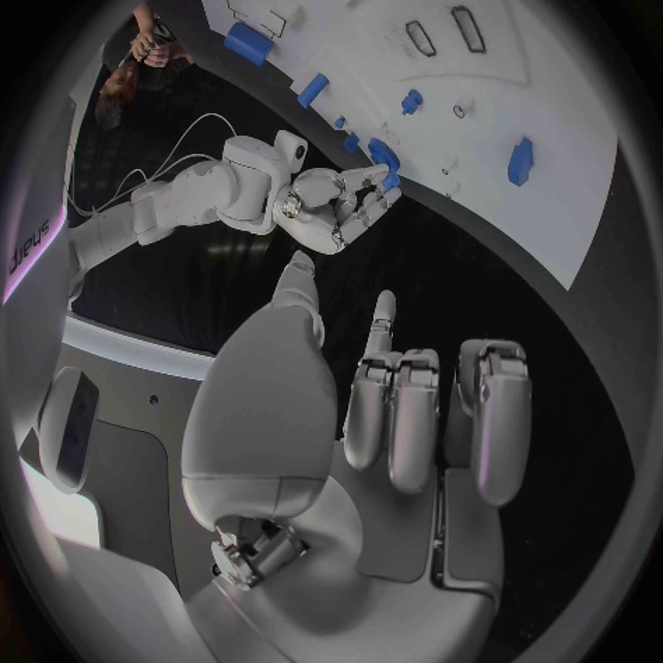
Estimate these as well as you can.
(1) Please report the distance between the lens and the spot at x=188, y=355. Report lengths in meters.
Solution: Its depth is about 1.257 m.
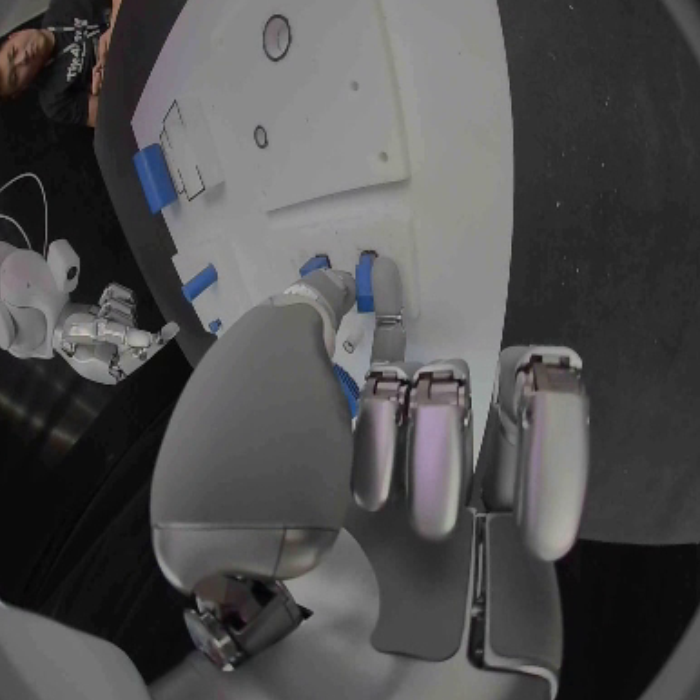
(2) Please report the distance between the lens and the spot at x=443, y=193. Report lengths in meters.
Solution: Its depth is about 0.107 m.
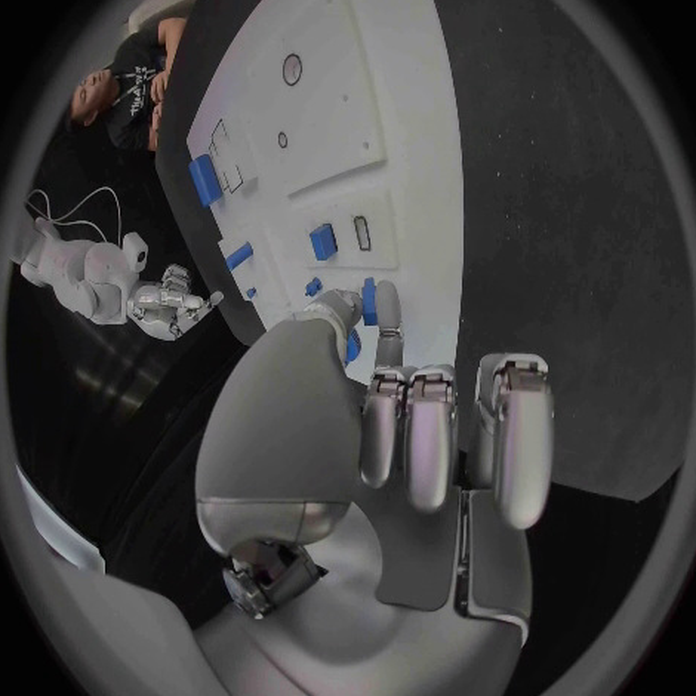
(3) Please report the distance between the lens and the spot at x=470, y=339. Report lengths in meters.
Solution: Its depth is about 0.161 m.
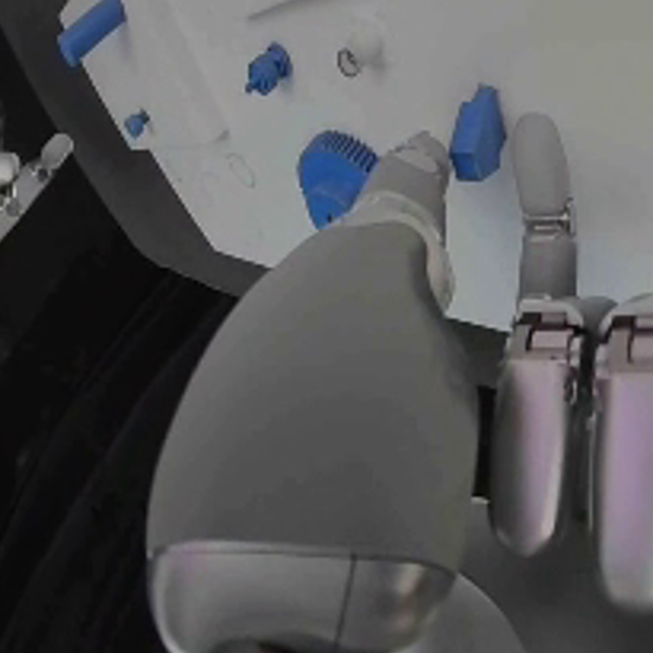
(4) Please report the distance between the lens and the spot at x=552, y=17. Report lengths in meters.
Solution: Its depth is about 0.098 m.
